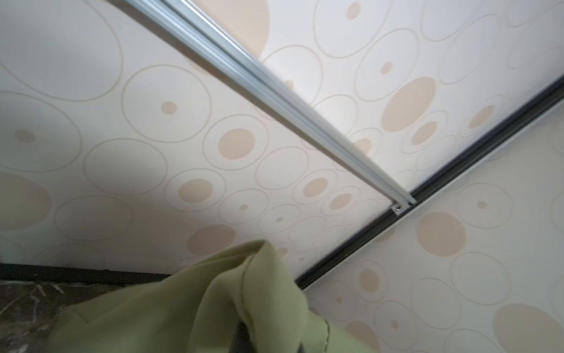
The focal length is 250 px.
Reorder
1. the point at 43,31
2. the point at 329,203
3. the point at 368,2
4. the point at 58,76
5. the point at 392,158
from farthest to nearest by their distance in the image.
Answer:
the point at 329,203
the point at 392,158
the point at 368,2
the point at 58,76
the point at 43,31

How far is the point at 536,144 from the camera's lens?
60.4 cm

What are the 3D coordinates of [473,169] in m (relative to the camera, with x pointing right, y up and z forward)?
(0.481, 0.018, 0.664)

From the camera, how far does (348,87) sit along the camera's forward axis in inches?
14.87

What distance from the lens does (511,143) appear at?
2.074ft

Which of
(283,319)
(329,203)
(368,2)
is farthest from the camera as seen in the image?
(329,203)

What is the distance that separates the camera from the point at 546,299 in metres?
0.533

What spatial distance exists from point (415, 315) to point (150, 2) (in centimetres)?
78.6

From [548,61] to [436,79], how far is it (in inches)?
11.57

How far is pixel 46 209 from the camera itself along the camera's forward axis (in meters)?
0.322

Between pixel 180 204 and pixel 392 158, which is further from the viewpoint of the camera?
pixel 392 158

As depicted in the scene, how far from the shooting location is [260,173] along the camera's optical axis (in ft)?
1.450

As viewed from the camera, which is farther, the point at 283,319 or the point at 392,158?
the point at 392,158

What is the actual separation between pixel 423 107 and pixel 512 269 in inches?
15.51

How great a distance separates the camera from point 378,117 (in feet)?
1.471

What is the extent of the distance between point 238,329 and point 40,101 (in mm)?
311

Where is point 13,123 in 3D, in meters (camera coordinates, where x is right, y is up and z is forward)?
(-0.287, 0.053, 0.239)

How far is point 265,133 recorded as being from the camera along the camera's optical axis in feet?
1.254

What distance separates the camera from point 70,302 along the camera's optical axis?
35.7 cm

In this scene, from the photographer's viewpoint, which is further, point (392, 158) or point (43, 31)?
point (392, 158)

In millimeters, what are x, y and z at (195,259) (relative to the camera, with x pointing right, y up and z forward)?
(-198, -175, 551)

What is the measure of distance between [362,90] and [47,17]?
0.385 m

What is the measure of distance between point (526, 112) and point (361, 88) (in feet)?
1.643
